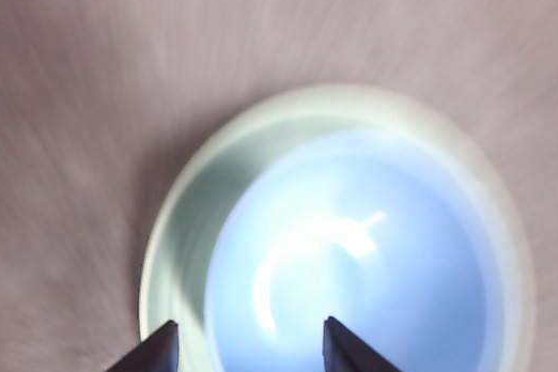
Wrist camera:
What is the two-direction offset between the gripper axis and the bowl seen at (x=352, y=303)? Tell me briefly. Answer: You'd move 2.1in to the right and 2.7in down.
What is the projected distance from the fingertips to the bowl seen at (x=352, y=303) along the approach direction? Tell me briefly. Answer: Around 5.2in forward.
